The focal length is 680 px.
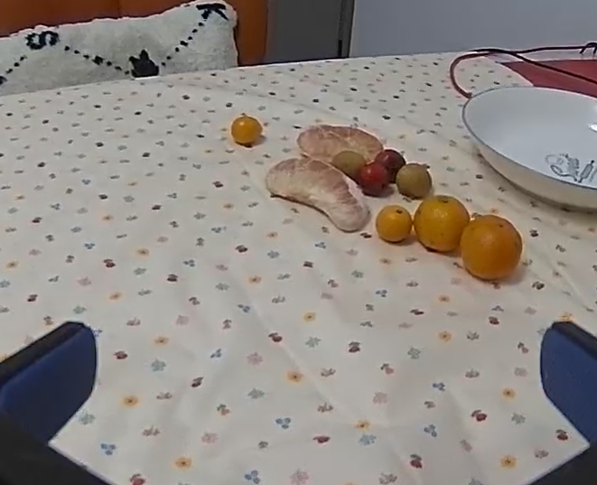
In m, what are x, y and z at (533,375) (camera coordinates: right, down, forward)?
(0.133, 0.078, 0.363)

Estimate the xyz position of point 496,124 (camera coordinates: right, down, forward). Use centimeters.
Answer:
(18.3, -10.8, 59.8)

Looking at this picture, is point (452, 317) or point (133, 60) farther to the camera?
point (133, 60)

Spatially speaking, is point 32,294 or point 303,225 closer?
point 32,294

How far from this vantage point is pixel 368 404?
34.0 cm

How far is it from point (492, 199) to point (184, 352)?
283mm

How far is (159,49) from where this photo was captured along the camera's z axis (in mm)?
991

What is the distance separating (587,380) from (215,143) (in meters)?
0.486

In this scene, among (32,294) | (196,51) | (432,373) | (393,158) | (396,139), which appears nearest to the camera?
(432,373)

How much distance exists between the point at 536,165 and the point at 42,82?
668 millimetres

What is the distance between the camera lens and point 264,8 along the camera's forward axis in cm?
106.9

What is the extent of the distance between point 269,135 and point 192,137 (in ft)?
0.225

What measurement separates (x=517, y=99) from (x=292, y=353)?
1.263ft

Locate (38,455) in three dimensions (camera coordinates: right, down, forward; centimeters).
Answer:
(-3.2, 2.7, 7.5)

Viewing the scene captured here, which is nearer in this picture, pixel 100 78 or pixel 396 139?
pixel 396 139

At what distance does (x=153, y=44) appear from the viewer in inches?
38.90

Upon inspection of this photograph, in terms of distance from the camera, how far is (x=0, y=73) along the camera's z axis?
0.849m

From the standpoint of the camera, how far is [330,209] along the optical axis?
0.483 meters

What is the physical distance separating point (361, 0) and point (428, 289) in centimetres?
190.6

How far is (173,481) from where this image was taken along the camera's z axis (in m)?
0.295

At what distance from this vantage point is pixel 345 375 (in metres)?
0.357

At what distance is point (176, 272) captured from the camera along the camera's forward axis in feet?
1.389

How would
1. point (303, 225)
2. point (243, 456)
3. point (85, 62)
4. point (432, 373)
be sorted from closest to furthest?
point (243, 456)
point (432, 373)
point (303, 225)
point (85, 62)
